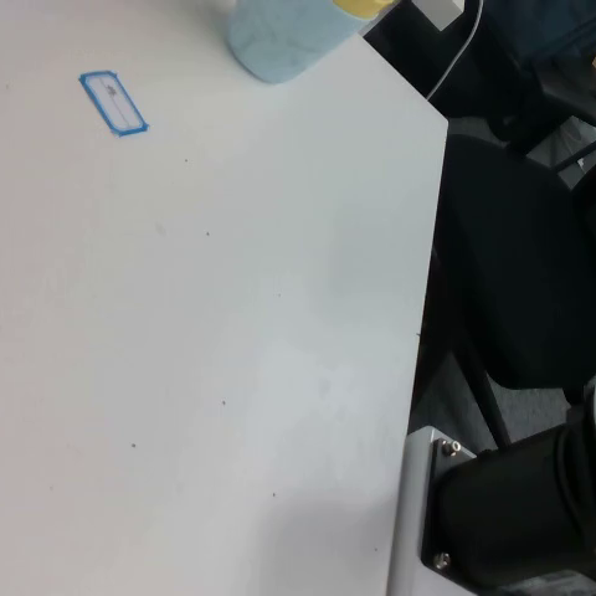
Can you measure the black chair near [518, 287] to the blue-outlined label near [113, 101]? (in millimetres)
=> ~934 mm.
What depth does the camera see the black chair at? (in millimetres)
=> ~1272 mm.
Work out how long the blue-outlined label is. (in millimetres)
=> ~40 mm.
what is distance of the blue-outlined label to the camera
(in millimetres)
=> ~420 mm.
